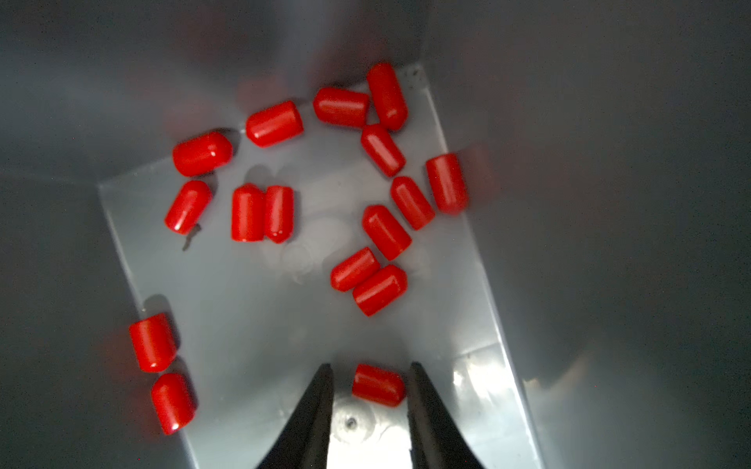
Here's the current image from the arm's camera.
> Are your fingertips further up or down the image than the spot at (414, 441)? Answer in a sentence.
The fingertips are further up in the image.
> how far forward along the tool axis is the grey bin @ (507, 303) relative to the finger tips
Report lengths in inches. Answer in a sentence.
Ignoring sideways offset, the grey bin @ (507, 303) is ahead of the fingertips along the gripper's pointing direction by 0.3 inches.
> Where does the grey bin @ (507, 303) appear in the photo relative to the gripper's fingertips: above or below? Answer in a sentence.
In the photo, the grey bin @ (507, 303) is above the gripper's fingertips.
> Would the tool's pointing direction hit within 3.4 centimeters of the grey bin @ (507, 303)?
no
